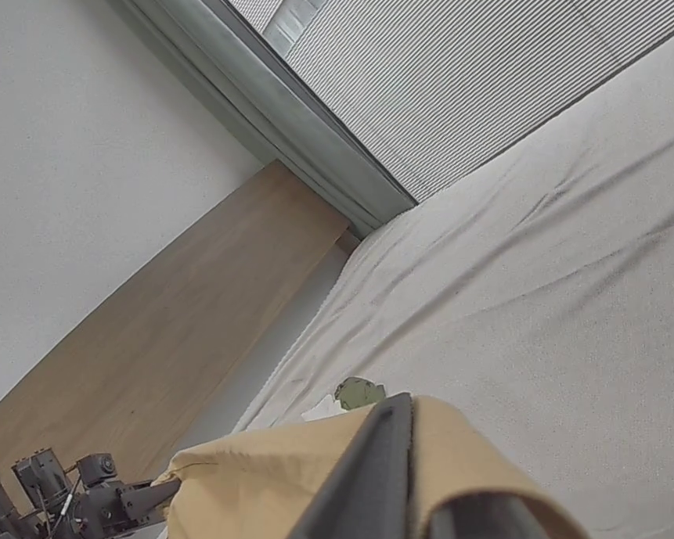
Question: Give an estimate of the distance between the point at [561, 378] and the point at [422, 16]. Report lengths in cm.
Answer: 112 cm

Question: Need depth of the point at [561, 378] from the camera. Report lengths in cm.
Answer: 37 cm

Question: Next: the point at [231, 144] or the point at [570, 40], which is closer to the camera?
Answer: The point at [570, 40]

